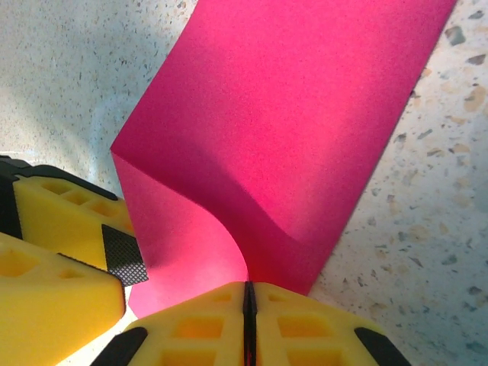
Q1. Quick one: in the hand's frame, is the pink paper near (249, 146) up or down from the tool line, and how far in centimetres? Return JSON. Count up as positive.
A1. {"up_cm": 3.8}

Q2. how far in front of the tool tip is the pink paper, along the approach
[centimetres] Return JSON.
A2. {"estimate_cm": 3.3}

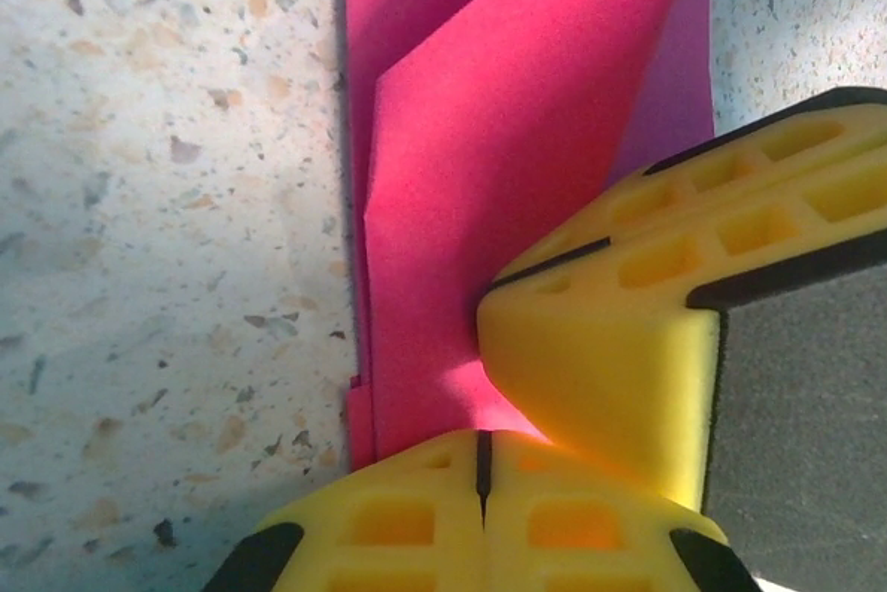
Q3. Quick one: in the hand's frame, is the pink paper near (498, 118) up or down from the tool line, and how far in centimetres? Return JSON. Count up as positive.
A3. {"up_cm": 5.1}

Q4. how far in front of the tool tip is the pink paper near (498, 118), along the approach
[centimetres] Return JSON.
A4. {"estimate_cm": 1.8}

